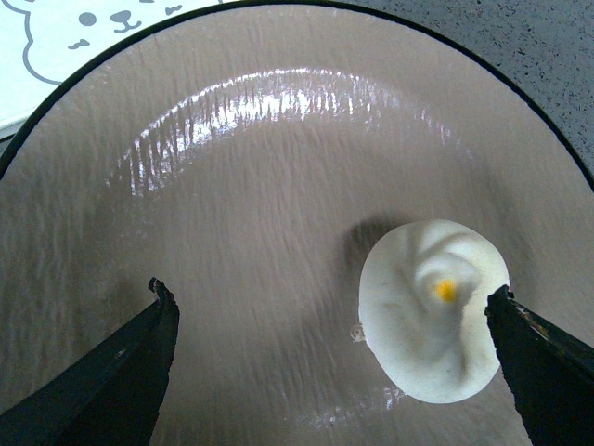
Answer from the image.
- gripper lateral delta to the wide shallow plate located at [234, 158]: Left by 34mm
- left or right from the fingertips to the cream-white bun located at [430, 276]: Right
- fingertip plane to the cream-white bun located at [430, 276]: 16mm
- vertical gripper jog to the wide shallow plate located at [234, 158] in wrist frame: Up by 19mm
